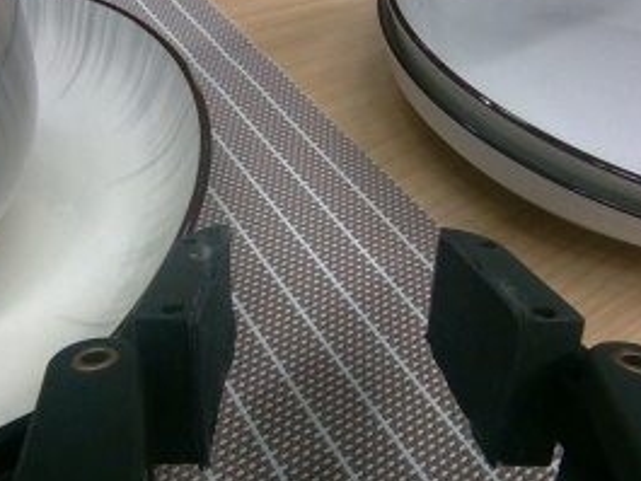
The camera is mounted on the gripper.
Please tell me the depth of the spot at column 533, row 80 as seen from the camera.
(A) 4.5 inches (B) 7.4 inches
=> (B) 7.4 inches
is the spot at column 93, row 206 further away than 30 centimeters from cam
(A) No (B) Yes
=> (A) No
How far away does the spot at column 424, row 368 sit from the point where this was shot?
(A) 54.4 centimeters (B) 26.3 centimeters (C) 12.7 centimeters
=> (C) 12.7 centimeters
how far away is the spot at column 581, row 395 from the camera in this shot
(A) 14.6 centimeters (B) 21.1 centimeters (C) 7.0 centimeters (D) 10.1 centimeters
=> (C) 7.0 centimeters
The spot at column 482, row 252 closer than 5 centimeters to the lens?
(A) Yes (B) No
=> (B) No
